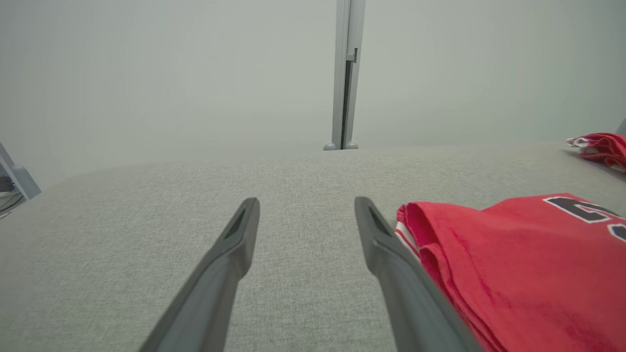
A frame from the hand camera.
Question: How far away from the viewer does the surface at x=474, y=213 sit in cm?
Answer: Looks like 19.9 cm.

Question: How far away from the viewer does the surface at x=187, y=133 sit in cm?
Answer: Looks like 67.7 cm.

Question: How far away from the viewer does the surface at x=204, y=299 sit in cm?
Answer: Looks like 6.2 cm.

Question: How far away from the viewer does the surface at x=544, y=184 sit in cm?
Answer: Looks like 30.6 cm.

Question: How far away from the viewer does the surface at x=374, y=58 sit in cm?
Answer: Looks like 63.5 cm.

